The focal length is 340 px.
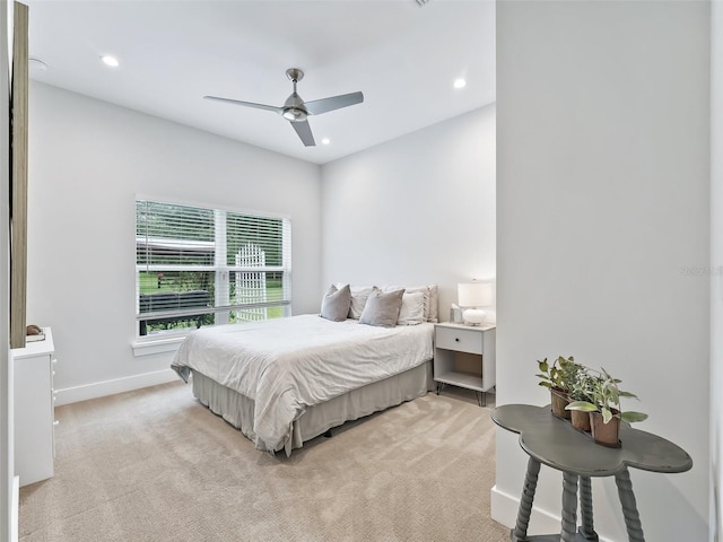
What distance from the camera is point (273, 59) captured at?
2736mm

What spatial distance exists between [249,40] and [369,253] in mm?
2828

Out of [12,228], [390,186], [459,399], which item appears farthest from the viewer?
[390,186]

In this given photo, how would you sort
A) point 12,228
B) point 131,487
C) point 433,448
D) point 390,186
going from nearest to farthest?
point 12,228 < point 131,487 < point 433,448 < point 390,186

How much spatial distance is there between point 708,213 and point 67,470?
349cm

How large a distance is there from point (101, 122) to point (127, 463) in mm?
3165

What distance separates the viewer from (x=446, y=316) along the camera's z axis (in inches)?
156

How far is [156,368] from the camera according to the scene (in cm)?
377

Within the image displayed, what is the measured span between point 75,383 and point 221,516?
8.34 ft

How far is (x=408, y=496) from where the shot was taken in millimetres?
1860

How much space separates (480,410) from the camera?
3023 millimetres

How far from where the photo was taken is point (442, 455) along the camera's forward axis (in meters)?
2.27

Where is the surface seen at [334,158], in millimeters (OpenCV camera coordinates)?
(-400, -1695, 5137)

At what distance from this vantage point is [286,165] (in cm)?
496

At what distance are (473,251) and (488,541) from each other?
8.77 ft

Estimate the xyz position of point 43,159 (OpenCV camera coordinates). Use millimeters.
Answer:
(-2877, -1007, 3082)

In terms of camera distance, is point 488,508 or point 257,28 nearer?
point 488,508

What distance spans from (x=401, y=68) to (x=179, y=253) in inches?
121

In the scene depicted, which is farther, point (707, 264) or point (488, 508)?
point (488, 508)

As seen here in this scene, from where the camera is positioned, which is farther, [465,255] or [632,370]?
[465,255]

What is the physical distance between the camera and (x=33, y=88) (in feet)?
9.91

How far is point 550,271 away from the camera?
1.53m

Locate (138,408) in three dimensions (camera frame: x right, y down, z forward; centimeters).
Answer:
(-203, 125, 309)
